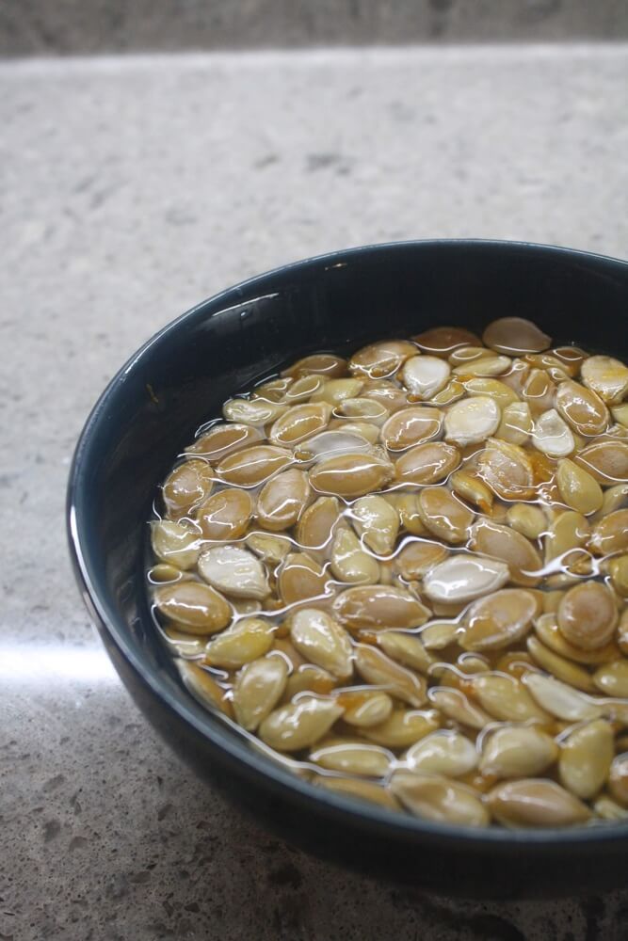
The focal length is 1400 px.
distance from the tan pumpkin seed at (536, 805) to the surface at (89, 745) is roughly 10.5 cm
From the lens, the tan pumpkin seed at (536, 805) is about 23.2 cm away.
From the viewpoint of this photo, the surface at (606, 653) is 25.7 cm away.
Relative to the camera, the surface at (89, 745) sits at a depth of 29.5 cm.
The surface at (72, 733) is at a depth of 29.8 cm.
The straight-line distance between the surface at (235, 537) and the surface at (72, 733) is 5.6 cm.
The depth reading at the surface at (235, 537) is 28.8 cm.
